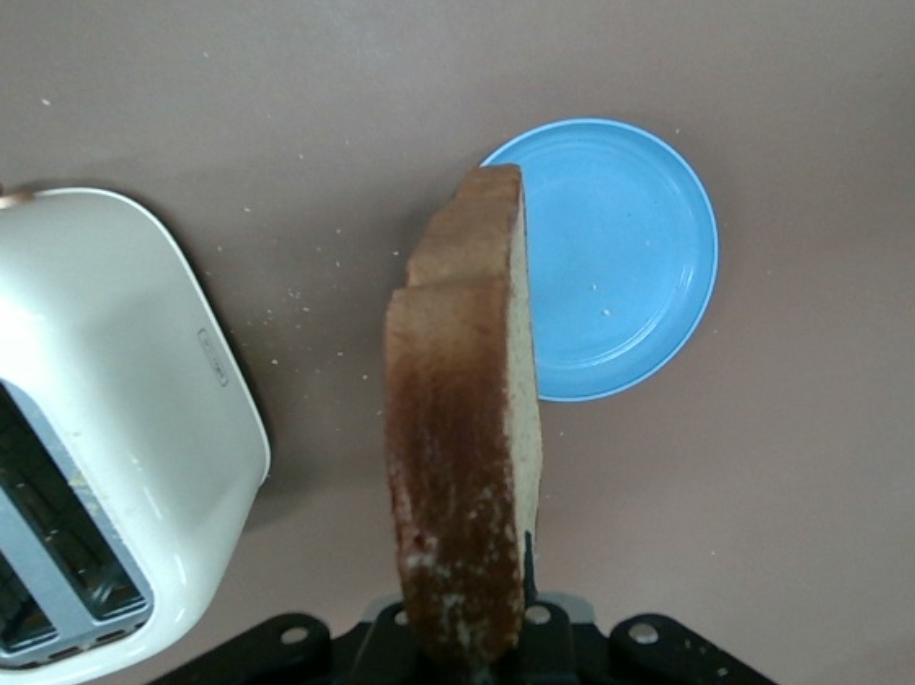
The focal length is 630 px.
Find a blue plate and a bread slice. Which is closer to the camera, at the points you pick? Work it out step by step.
Blue plate: pixel (622, 225), depth ≈ 44.9 cm
Bread slice: pixel (462, 416), depth ≈ 9.6 cm
Depths: 9.6 < 44.9
Closer: bread slice
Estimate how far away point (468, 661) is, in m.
0.099
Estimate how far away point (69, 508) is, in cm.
30.8
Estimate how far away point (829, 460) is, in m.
0.563
